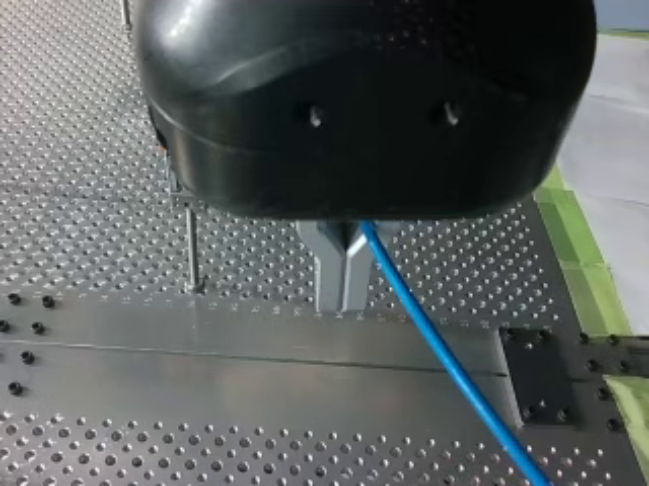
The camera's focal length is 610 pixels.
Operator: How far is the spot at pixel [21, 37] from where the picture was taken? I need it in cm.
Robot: 85.4 centimetres
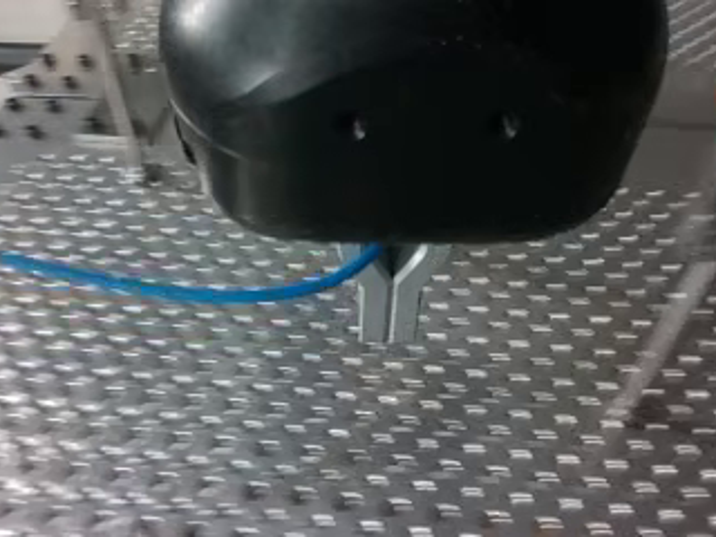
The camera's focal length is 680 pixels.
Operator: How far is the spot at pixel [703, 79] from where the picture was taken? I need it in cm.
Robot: 49.2 centimetres
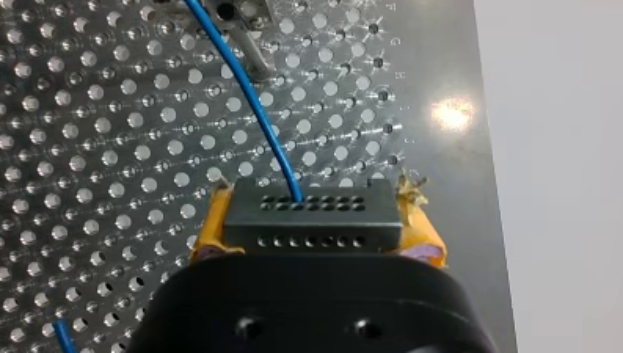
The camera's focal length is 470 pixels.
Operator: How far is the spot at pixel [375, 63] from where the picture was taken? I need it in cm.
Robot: 31.8 centimetres
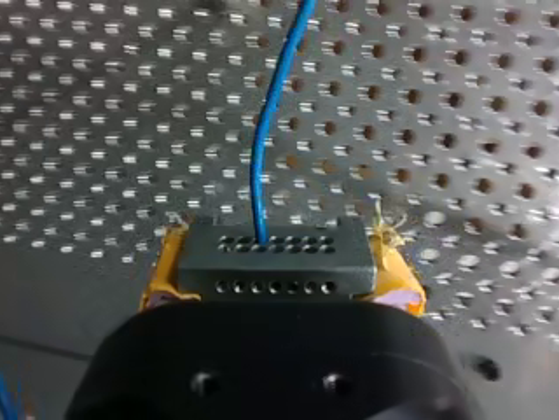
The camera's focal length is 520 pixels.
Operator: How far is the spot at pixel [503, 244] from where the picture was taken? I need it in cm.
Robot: 26.6 centimetres
